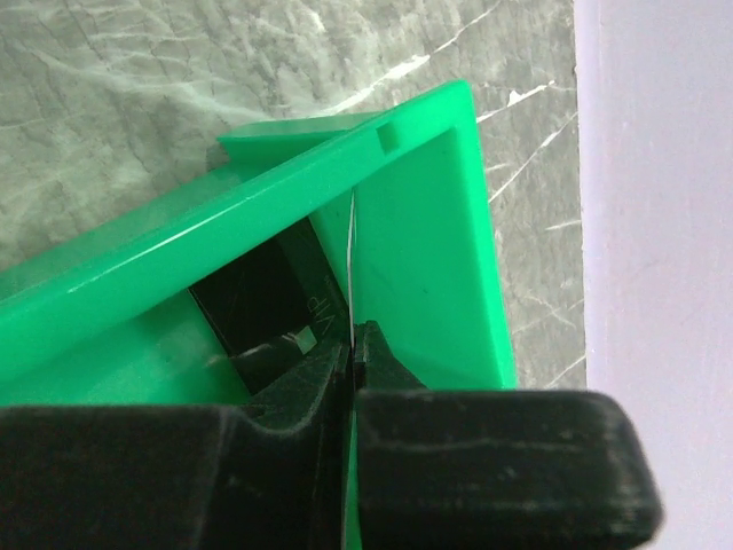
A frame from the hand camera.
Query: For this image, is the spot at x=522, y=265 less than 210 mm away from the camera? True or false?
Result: false
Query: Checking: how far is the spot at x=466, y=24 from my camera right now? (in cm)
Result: 23.9 cm
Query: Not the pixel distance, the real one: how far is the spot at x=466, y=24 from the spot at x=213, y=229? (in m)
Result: 0.217 m
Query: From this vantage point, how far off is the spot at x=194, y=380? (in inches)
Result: 6.5 in
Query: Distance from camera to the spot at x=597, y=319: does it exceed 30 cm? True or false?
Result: true
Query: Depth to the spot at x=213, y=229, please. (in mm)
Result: 79 mm
